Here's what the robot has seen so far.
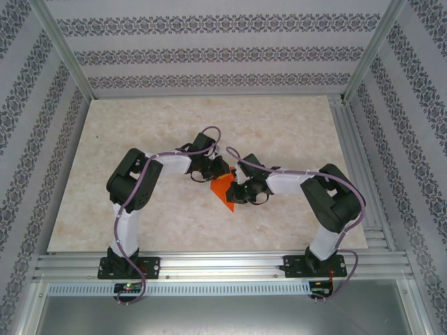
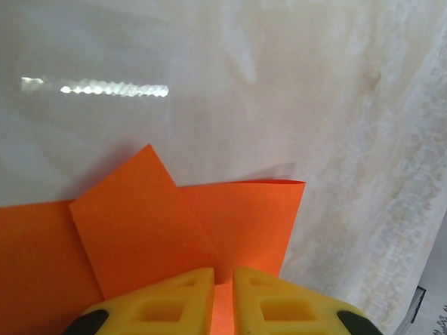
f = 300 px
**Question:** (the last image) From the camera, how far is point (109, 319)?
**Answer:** 2.3 in

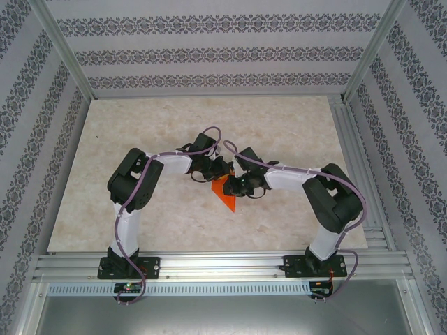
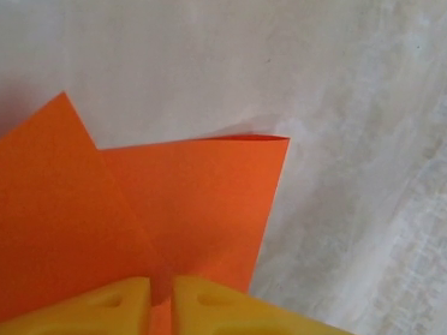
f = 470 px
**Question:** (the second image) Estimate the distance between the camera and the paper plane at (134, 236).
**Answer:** 2.6 in

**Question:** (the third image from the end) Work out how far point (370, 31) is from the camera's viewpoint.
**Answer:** 4.5 in

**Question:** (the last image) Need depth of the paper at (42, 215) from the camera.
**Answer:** 2.6 in

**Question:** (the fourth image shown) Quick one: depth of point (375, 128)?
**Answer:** 6.3 in

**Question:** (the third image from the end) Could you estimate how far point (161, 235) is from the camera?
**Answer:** 2.8 in

